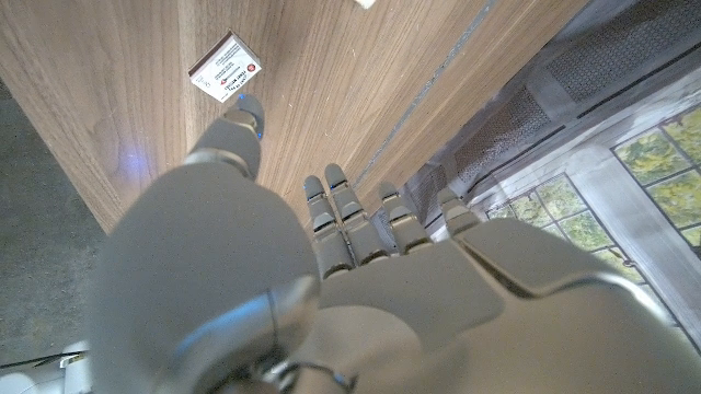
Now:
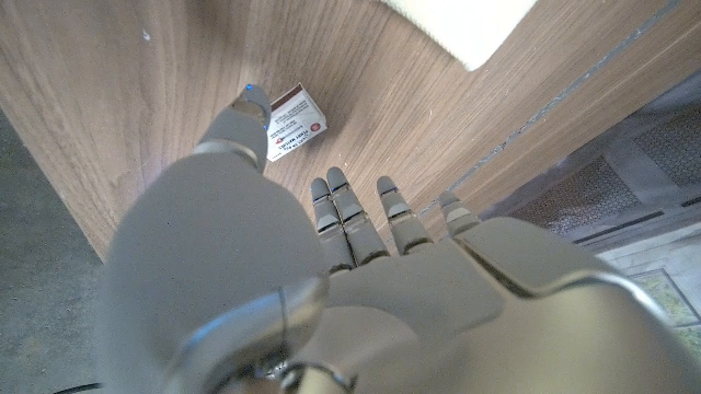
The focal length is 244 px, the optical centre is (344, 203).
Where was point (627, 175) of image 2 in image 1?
[541, 99]
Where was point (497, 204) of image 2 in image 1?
[450, 141]
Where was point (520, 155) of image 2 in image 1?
[454, 90]
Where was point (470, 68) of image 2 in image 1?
[365, 6]
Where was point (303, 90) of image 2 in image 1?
[234, 35]
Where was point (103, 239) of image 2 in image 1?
[90, 188]
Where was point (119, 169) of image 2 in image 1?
[94, 116]
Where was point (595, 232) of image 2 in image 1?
[519, 151]
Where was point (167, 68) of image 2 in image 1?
[118, 22]
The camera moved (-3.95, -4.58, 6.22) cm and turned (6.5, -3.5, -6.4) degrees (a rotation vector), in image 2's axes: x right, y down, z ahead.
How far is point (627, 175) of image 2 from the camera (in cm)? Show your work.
In image 1: (541, 99)
Lens distortion: small, but non-square pixels can throw off triangulation
Depth ~ 40.3 cm
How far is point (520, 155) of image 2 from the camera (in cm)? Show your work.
In image 1: (454, 90)
Lens distortion: small, but non-square pixels can throw off triangulation
Depth ~ 40.9 cm
